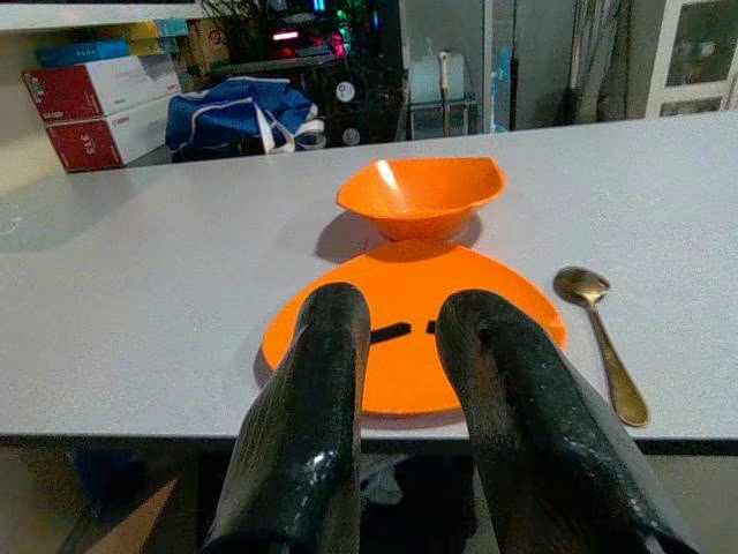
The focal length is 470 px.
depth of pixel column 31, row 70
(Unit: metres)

0.926 m

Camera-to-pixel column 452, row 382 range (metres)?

0.103 m

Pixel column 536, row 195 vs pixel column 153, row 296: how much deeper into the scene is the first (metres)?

0.085 m

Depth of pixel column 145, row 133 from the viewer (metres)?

1.045 m

